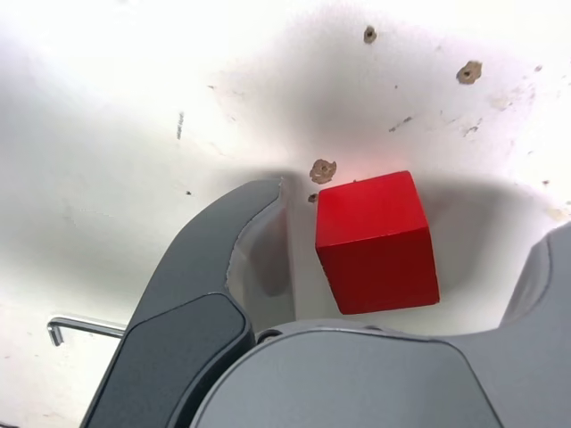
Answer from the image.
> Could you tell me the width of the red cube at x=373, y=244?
3.9 cm
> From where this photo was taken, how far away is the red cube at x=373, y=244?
12.2 cm
